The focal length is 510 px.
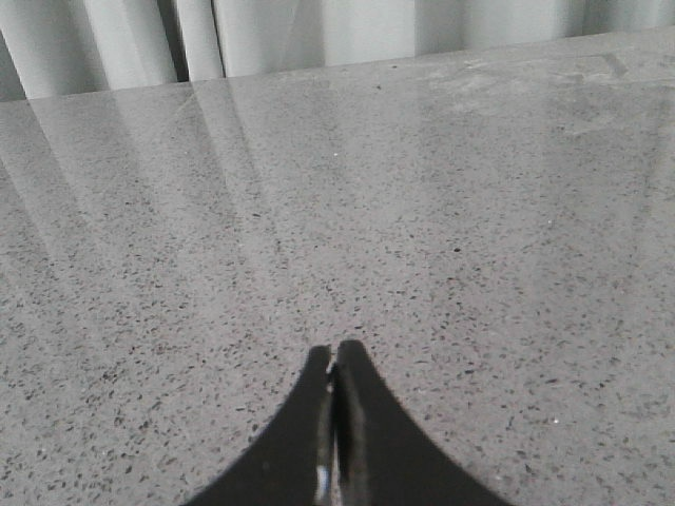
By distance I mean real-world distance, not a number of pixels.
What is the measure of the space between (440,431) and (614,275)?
0.11m

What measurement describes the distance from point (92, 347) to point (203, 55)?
18.53 inches

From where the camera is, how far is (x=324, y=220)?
29.8 cm

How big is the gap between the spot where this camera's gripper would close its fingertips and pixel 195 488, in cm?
8.1

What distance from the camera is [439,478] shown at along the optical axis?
0.07m

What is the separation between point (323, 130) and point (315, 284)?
0.21 metres

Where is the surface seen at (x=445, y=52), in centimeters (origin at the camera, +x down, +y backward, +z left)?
(-22.0, -60.1, -12.1)

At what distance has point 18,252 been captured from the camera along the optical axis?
0.31 metres

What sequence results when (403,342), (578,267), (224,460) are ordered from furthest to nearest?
(578,267) → (403,342) → (224,460)

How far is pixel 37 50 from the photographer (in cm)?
62.3

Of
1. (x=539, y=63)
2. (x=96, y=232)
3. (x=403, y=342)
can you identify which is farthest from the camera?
(x=539, y=63)

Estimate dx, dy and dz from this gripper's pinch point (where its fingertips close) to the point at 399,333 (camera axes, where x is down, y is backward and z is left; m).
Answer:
(0.006, -0.095, -0.023)

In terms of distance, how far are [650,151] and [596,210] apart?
84 millimetres

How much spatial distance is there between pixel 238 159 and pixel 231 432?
25.3 centimetres

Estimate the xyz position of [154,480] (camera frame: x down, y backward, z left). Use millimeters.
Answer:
(77, -169, 60)

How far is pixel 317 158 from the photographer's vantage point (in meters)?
0.38

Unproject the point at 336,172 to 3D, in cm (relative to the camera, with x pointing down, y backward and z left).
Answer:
(-4.8, -35.3, 0.3)

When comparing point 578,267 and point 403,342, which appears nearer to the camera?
point 403,342

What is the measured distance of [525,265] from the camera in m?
0.24

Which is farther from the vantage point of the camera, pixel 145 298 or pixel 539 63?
pixel 539 63

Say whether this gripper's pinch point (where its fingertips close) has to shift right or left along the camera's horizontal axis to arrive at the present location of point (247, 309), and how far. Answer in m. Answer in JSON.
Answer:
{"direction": "left", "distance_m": 0.044}

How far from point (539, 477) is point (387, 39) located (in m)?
0.54

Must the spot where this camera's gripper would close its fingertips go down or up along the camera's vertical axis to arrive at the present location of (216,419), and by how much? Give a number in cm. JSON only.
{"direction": "down", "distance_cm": 3.2}

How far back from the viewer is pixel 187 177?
377mm

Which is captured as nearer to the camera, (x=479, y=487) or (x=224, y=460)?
(x=479, y=487)

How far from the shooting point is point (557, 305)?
215mm

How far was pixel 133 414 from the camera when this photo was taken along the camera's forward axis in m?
0.19
